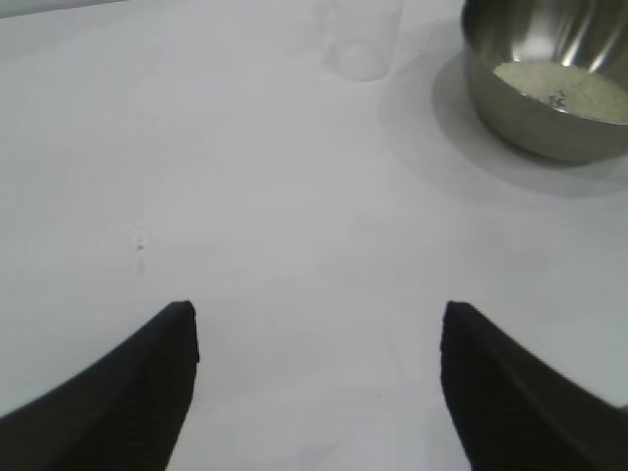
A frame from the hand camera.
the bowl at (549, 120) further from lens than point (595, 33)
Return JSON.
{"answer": false}
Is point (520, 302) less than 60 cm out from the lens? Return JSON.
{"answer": true}
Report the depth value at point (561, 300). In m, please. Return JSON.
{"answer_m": 0.38}
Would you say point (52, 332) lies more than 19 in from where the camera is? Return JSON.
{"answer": false}
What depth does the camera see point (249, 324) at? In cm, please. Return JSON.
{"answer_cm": 36}
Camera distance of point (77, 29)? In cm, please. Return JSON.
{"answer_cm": 55}
